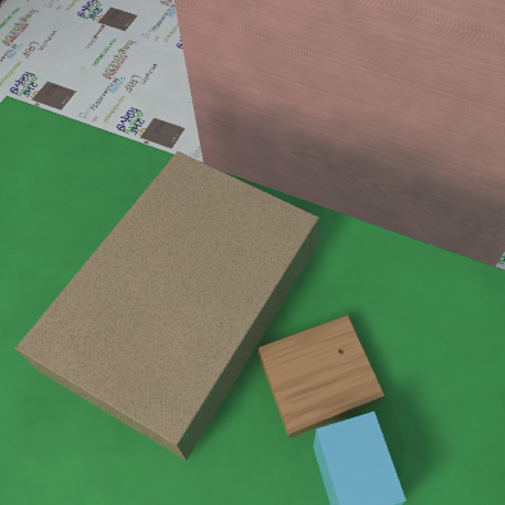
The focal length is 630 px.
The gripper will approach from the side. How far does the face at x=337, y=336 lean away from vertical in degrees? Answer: 90°
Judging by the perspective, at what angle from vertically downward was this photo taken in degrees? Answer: 29°
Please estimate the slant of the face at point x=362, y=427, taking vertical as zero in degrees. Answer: 90°
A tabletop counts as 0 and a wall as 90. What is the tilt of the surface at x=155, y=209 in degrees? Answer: 0°
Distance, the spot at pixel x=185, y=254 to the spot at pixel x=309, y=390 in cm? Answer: 15 cm
